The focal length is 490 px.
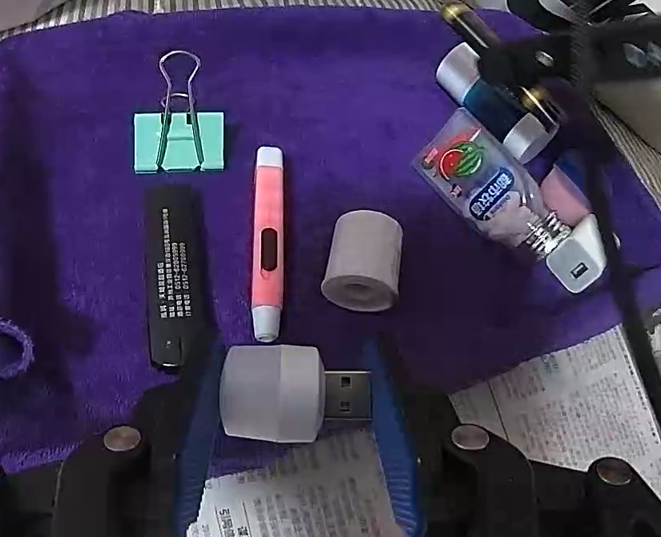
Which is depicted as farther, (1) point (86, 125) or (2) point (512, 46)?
(1) point (86, 125)

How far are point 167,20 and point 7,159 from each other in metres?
0.11

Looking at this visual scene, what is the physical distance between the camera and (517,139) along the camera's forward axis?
0.25m

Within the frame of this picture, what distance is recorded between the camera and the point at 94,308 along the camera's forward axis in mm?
174

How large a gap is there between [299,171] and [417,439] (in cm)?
16.8

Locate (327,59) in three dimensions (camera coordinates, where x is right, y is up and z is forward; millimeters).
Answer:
(-1, 120, 266)

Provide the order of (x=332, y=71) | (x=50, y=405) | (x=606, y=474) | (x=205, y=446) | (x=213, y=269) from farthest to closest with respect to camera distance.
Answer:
(x=332, y=71) > (x=213, y=269) > (x=50, y=405) > (x=205, y=446) > (x=606, y=474)

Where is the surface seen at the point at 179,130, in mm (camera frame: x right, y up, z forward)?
(-67, 61, 205)

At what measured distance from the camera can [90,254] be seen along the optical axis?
18.4 centimetres

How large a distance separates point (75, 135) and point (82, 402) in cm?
12.7

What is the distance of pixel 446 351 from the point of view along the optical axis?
0.663 feet

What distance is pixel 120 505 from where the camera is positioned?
0.213 feet

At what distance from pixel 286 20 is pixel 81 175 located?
137 millimetres

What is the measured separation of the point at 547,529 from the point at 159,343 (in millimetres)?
137

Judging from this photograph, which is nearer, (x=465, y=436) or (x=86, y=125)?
(x=465, y=436)

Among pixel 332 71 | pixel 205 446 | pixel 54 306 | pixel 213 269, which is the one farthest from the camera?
pixel 332 71

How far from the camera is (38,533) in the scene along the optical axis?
6.4 cm

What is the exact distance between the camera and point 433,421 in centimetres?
8.9

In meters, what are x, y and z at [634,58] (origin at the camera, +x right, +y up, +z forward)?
(0.093, 0.060, 0.118)

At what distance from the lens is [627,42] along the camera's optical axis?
0.12 metres

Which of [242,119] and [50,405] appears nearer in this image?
[50,405]

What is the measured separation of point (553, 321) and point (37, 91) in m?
0.27

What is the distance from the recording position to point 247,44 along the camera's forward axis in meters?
0.24
